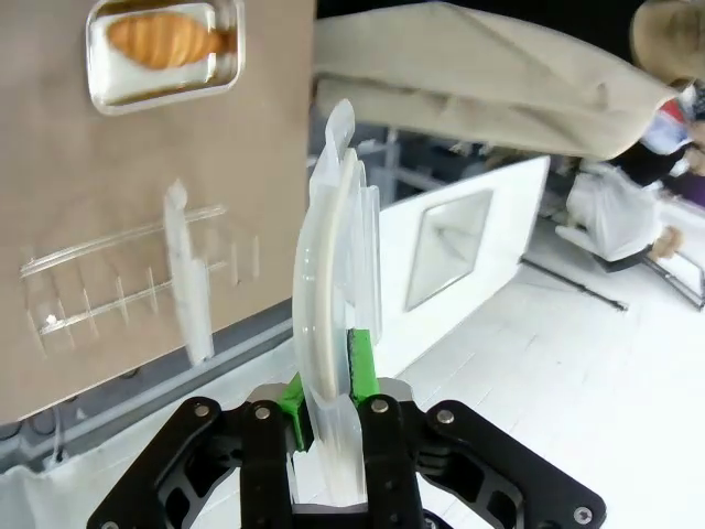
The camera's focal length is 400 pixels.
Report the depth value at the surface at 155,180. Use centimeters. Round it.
Its depth is about 47cm.
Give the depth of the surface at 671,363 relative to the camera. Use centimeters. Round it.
The surface at 671,363 sits about 184cm away.
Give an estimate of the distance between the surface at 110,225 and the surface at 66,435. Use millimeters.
Approximately 1461mm.
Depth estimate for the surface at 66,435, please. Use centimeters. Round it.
Looks like 130cm.
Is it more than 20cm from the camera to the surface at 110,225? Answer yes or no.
Yes.
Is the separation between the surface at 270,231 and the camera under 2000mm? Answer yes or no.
Yes.
